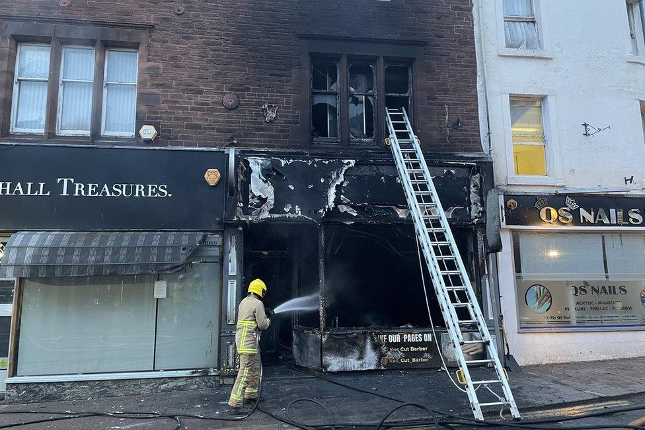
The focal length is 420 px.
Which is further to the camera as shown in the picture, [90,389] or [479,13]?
[479,13]

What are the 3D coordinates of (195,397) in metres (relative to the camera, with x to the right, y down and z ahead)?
(-1.98, 2.85, 6.57)

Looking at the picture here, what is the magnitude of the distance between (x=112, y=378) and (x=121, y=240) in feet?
7.41

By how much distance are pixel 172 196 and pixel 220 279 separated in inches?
66.6

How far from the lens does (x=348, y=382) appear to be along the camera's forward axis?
7168mm

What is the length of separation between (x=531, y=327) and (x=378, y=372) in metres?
3.36

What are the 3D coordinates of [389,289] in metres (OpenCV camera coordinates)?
(1.51, 1.67, 9.48)

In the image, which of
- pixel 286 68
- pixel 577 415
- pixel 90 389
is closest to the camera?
pixel 577 415

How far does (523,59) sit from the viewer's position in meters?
9.15

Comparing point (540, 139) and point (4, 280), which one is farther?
point (540, 139)

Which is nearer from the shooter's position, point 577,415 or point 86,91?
point 577,415

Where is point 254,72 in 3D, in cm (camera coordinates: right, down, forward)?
(-132, -275, 812)

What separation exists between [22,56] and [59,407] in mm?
6199

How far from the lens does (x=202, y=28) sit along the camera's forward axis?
8.12 metres

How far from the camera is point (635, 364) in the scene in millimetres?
8086

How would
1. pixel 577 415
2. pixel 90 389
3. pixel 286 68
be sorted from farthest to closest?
pixel 286 68 > pixel 90 389 > pixel 577 415

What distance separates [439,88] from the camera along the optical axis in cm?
872

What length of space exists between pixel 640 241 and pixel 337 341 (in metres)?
7.00

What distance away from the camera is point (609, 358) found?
853 cm

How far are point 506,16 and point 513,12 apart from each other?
0.88ft

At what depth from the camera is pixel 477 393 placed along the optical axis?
6.19 m

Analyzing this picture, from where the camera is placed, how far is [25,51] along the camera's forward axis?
780 cm

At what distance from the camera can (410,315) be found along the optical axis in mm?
9422
